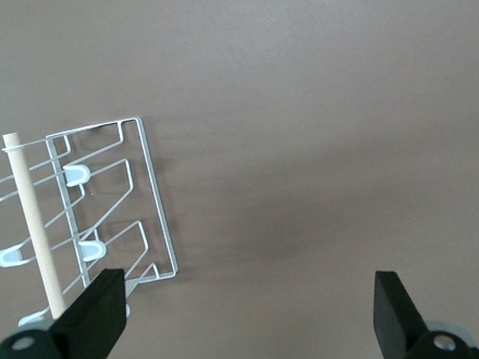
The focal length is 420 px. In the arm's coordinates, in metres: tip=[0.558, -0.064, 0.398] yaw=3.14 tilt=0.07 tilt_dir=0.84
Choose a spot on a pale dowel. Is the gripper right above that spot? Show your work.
Pale dowel: at (17, 161)
Spot straight below the gripper: (285, 122)
Offset right in the picture ~ -0.254 m
Offset up in the picture ~ -0.010 m
Picture right, in the arm's axes = (cos(yaw), sin(yaw)) = (cos(3.14), sin(3.14)) = (-1.000, 0.002)
Picture up, in the arm's axes = (-sin(yaw), cos(yaw)) = (-0.002, -1.000)
Move = offset right * picture right + offset up * picture up = -0.254 * (-1.000, 0.002) + (-0.010) * (-0.002, -1.000) = (0.254, 0.009) m
Goal = tip + move = (0.558, -0.064) + (0.254, 0.009) = (0.812, -0.055) m
Distance to move = sqrt(0.254**2 + 0.009**2) = 0.254 m
Lined up (within 0.02 m)? 0.254 >= 0.02, so no
